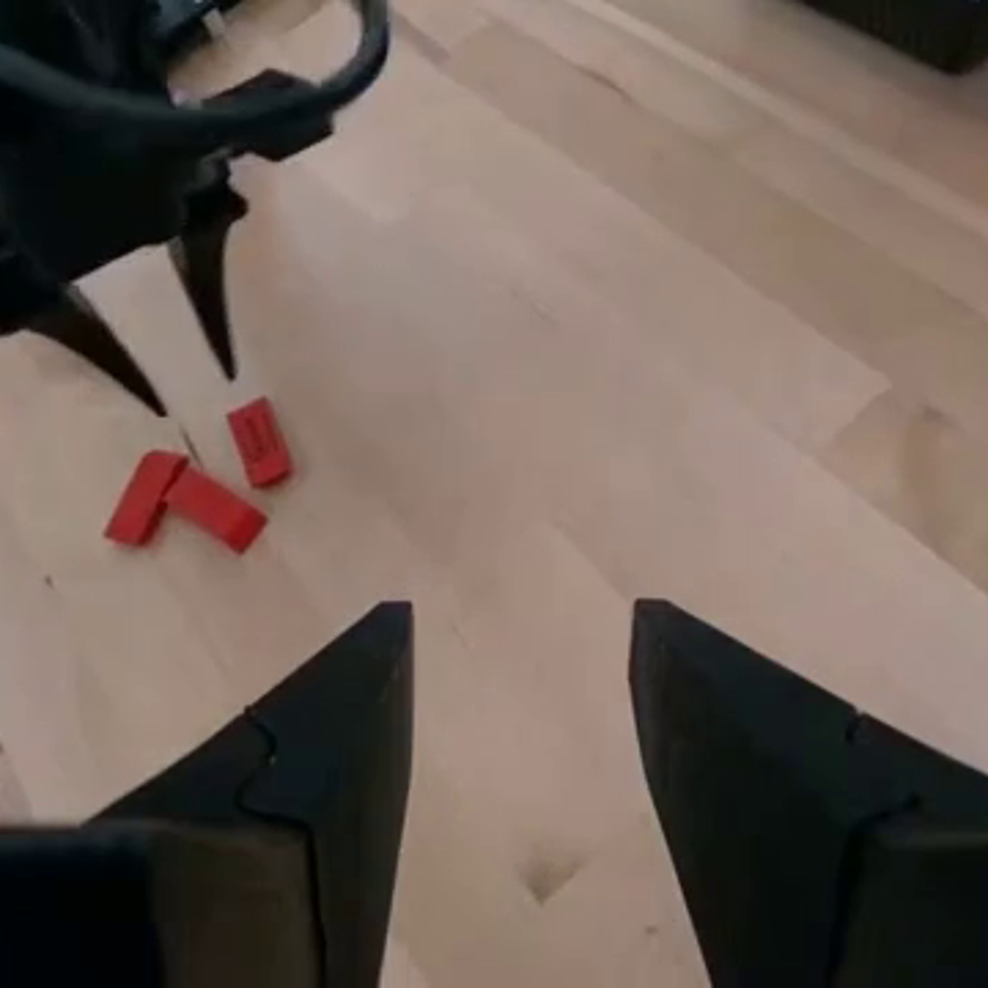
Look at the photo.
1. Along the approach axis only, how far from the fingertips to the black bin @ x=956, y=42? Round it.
~0.36 meters
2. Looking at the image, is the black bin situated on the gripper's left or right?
right
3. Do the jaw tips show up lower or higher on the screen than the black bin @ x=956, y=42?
lower
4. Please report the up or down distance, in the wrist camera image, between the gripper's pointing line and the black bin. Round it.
0.10 meters up
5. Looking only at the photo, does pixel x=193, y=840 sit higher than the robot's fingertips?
no
